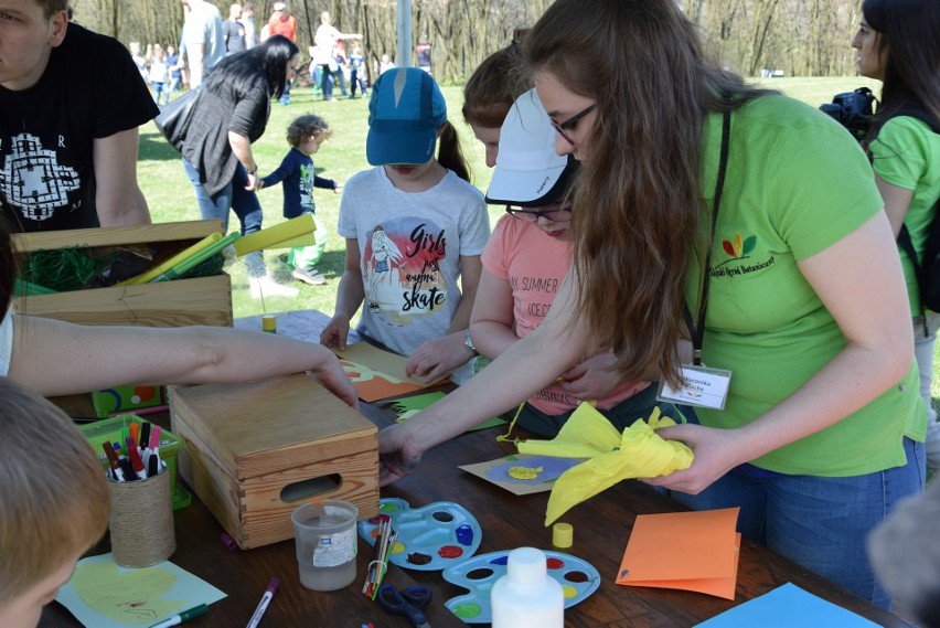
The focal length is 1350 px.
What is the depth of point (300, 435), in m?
1.83
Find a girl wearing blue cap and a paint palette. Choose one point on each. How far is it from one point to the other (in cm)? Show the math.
Girl wearing blue cap: pixel (410, 231), depth ≈ 282.9 cm
Paint palette: pixel (495, 568), depth ≈ 178.2 cm
Gap across the image ≈ 53.2 cm
Depth gap = 282.9 - 178.2 = 104.7 cm
Straight-line distance = √(gap across the image² + depth gap²) = √(53.2² + 104.7²) = 117.4 cm
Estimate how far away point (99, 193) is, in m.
2.73
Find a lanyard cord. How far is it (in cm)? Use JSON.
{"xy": [707, 253], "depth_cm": 185.9}
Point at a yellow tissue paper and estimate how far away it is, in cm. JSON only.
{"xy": [606, 456], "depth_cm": 174.6}
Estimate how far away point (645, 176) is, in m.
1.79
